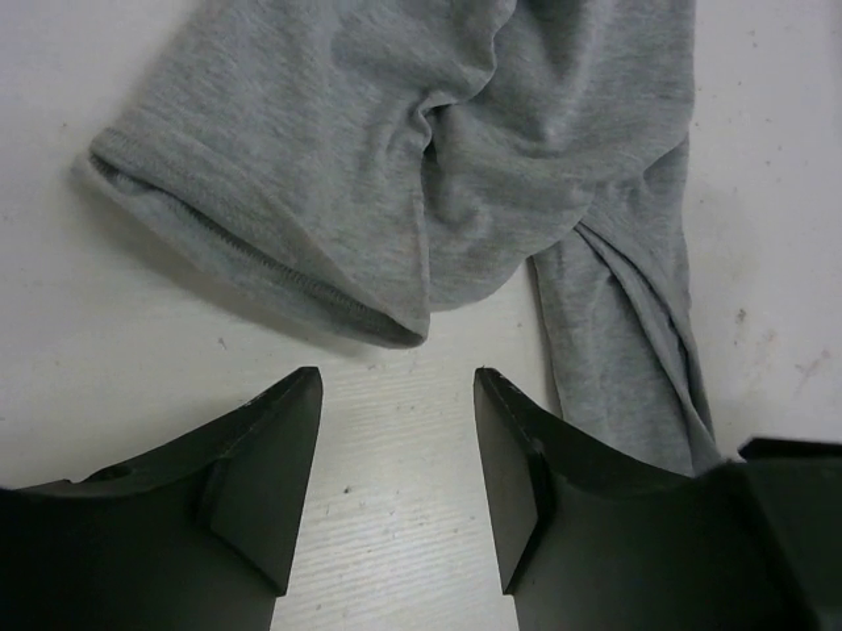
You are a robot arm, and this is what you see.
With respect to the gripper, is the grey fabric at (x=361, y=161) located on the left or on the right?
left
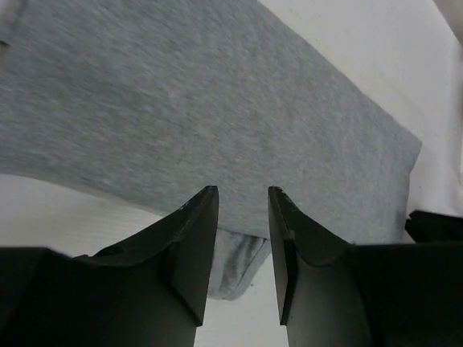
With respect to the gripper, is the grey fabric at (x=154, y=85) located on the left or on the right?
left
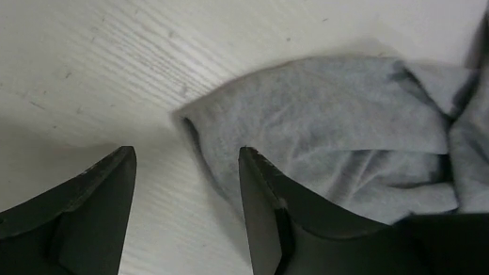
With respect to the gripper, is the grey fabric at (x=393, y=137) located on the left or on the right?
right
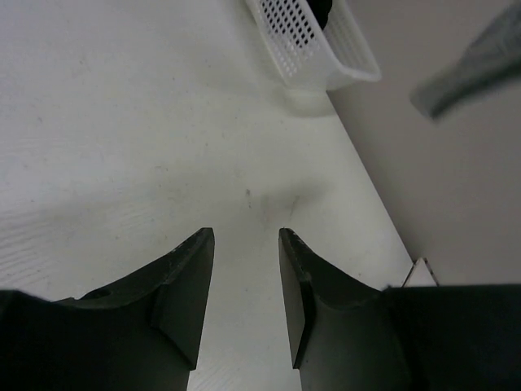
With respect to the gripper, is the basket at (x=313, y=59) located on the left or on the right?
right
